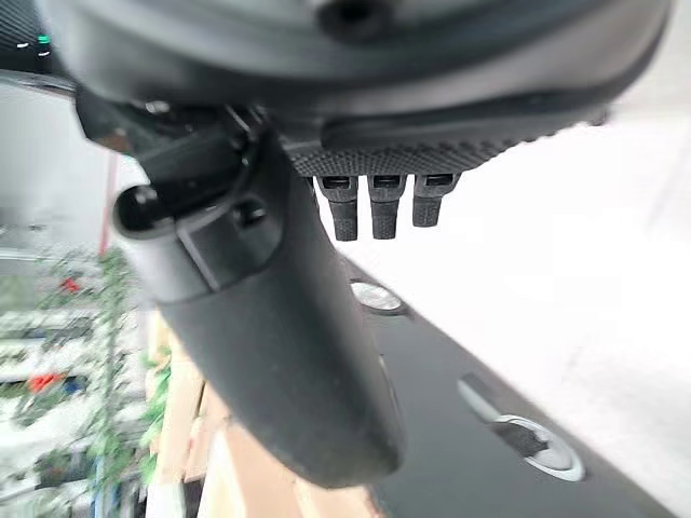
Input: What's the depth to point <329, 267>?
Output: It's roughly 61 mm from the lens.
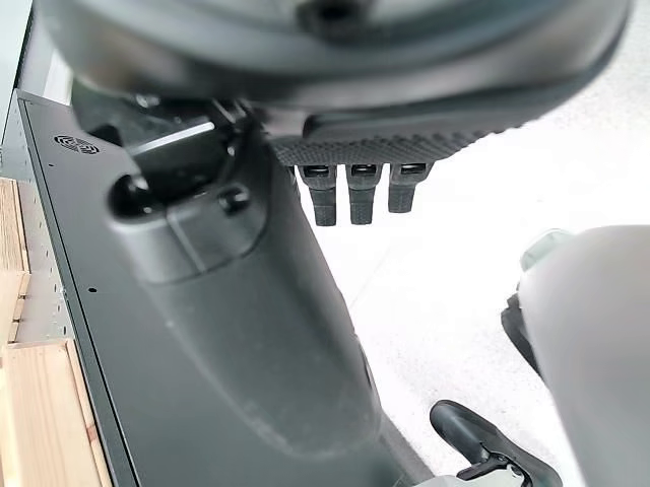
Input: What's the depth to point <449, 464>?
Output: It's roughly 509 mm from the lens.
